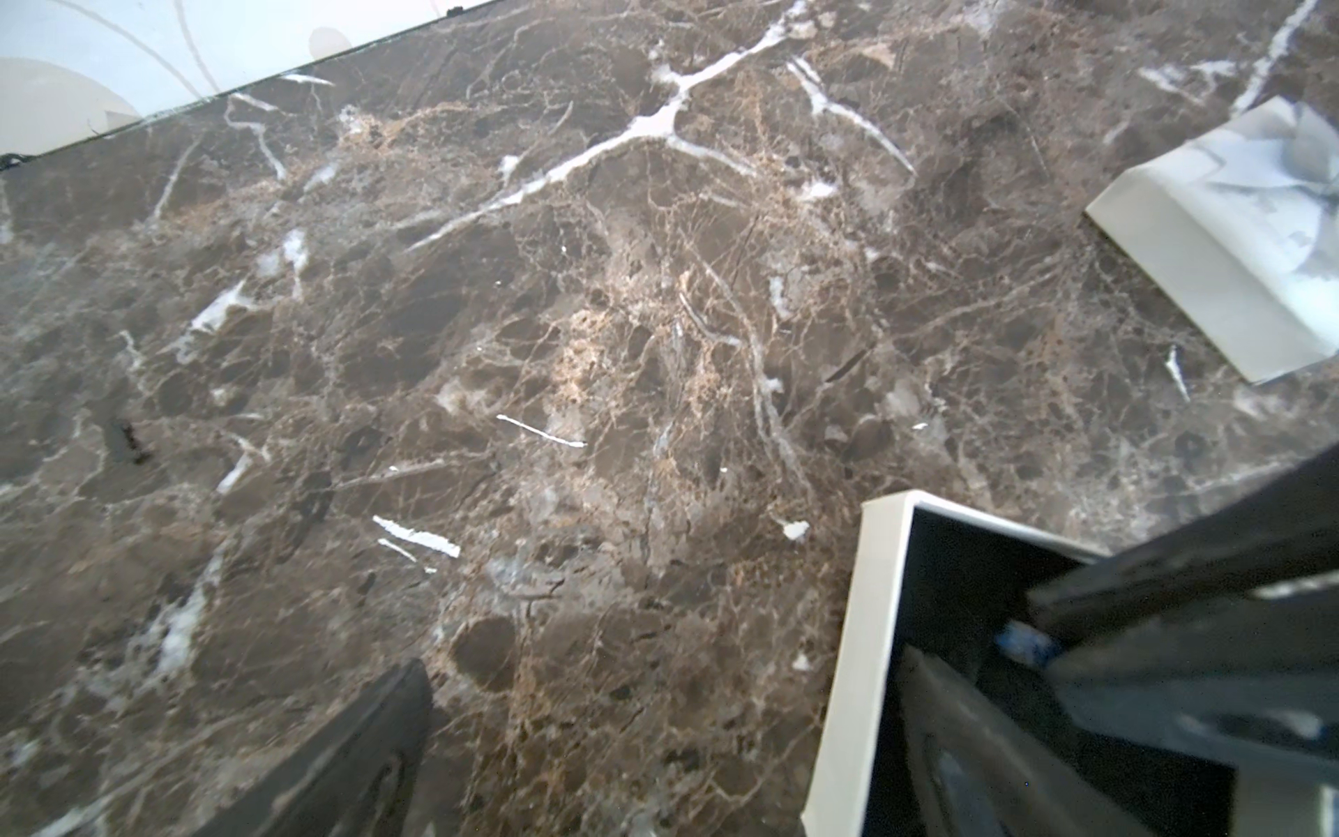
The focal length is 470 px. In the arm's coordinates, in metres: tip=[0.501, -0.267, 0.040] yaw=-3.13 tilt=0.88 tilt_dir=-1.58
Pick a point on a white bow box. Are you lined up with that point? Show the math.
White bow box: at (1220, 216)
Spot straight below the gripper: (662, 671)
Error right in the image ≈ 0.173 m
Error up in the image ≈ 0.118 m
Image right, in the arm's axes = (cos(yaw), sin(yaw)) = (cos(-3.13), sin(-3.13)) = (-1.000, -0.012)
Image up, in the arm's axes = (-sin(yaw), cos(yaw)) = (0.012, -1.000)
Move = error right × image right + error up × image up = 0.173 × (-1.000, -0.012) + 0.118 × (0.012, -1.000) = (-0.172, -0.120) m
New position = tip + move = (0.501, -0.267) + (-0.172, -0.120) = (0.329, -0.387) m
Distance to move = √((-0.172)² + (-0.120)²) = 0.210 m
Lined up (within 0.02 m)? 0.210 ≥ 0.02, so no
